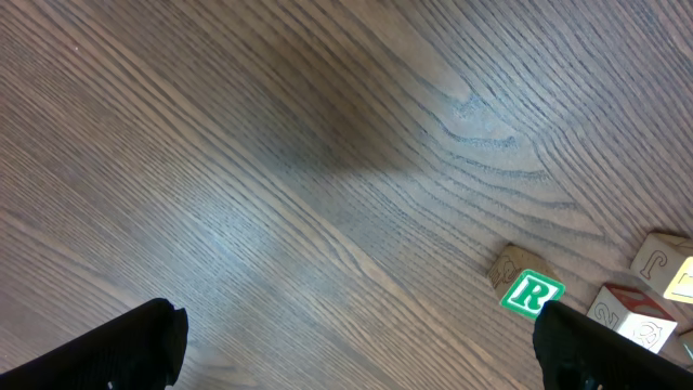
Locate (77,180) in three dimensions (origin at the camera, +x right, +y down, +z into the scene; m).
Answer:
(-0.193, -0.011, 0.248)

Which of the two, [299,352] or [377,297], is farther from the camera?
[299,352]

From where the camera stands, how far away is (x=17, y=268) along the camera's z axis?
0.281 metres

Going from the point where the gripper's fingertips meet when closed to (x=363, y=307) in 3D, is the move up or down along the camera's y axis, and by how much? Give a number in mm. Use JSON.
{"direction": "down", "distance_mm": 51}

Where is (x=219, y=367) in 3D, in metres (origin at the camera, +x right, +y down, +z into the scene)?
(-0.112, 0.149, 0.304)

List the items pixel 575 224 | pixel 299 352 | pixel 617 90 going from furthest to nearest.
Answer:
1. pixel 299 352
2. pixel 575 224
3. pixel 617 90

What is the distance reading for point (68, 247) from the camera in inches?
10.62

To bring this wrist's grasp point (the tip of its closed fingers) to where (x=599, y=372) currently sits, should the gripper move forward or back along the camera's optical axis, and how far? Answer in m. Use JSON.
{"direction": "back", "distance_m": 0.026}

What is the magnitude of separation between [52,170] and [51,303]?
0.124 metres

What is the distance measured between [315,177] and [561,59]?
16.0cm

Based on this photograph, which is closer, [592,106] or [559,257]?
[592,106]

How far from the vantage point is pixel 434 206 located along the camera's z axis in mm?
234

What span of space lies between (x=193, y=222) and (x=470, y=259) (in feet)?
0.654

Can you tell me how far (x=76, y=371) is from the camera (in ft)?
0.201

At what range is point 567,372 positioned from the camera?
0.081 m

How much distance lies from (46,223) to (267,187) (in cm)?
17.8

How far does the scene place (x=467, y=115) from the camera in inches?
8.31

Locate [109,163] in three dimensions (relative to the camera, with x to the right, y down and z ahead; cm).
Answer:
(-16.5, -2.3, 24.1)

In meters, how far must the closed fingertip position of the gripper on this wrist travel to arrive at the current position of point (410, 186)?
0.147

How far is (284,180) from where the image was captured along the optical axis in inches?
9.28

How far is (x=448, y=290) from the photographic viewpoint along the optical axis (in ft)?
0.843

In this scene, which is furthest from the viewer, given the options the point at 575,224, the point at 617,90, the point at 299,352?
the point at 299,352

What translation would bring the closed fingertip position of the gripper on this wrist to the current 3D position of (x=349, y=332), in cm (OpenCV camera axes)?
(0.1, 7.4, 18.3)

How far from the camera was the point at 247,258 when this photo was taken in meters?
0.260

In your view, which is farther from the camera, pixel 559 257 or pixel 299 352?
pixel 299 352

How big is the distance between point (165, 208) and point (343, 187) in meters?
0.130

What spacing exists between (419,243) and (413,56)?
0.398 ft
